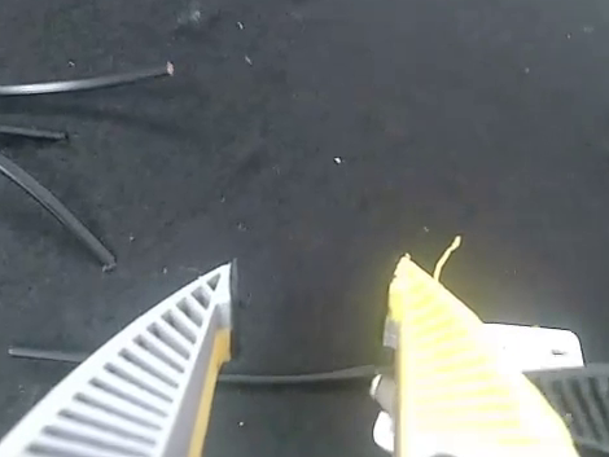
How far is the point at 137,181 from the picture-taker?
0.23 meters

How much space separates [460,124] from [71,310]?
0.646ft

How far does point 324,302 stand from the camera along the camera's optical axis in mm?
224

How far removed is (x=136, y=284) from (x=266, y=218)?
0.06 metres

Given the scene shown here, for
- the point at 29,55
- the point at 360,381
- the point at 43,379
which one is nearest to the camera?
the point at 43,379

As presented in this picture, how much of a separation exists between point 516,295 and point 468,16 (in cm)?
17.8

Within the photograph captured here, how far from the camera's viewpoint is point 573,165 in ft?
0.96

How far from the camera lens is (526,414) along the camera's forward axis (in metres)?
0.09

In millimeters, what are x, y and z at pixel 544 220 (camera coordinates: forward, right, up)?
(270, 109, 4)

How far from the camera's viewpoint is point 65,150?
0.23 m

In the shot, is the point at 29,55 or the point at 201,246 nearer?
the point at 201,246

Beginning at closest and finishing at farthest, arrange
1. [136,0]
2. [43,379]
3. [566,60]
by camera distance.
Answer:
[43,379] < [136,0] < [566,60]

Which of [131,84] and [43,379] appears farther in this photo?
[131,84]

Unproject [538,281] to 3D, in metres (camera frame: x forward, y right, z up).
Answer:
(0.251, 0.098, -0.022)

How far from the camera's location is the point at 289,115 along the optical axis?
0.884 feet

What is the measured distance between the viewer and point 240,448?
0.626 ft

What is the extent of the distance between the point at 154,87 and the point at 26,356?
0.420 feet

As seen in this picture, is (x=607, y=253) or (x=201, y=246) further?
(x=607, y=253)

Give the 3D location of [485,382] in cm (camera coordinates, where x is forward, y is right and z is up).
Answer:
(9.2, 2.7, -2.3)

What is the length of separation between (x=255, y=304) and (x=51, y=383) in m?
0.07

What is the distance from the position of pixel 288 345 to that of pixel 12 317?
0.09 meters

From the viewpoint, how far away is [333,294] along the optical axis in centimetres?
22.6

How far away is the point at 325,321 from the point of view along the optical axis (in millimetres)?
220
